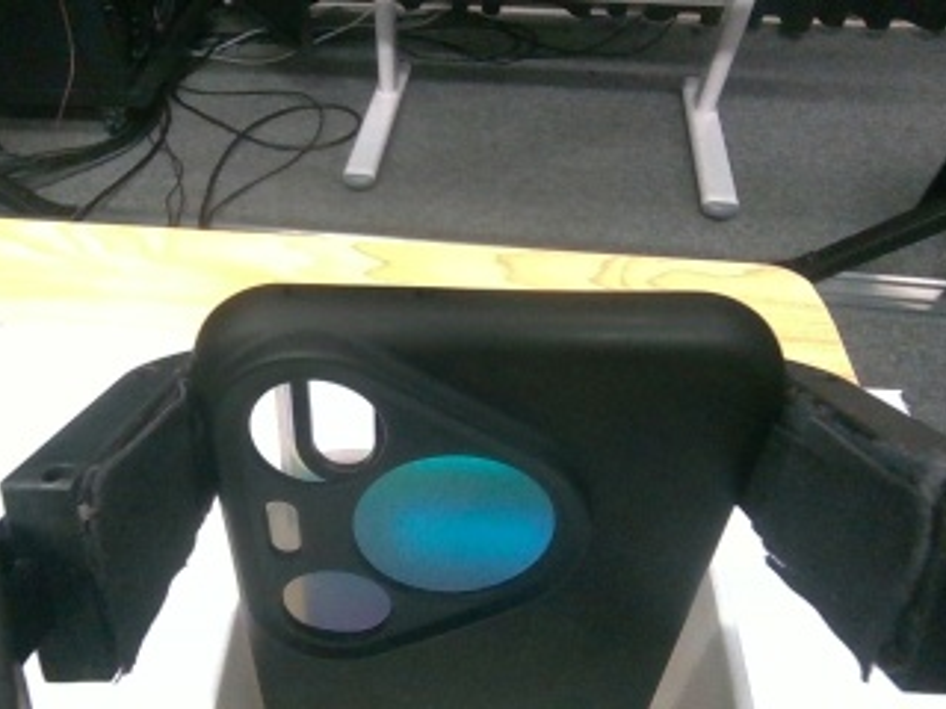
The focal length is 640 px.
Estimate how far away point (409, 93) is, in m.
1.620
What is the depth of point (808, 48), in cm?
173.0
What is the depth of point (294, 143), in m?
1.499
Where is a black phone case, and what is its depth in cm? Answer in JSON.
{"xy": [492, 503], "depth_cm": 8.8}
